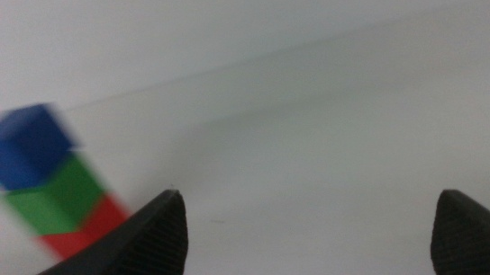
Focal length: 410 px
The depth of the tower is 328 millimeters.
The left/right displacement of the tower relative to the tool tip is 195 millimeters to the left.
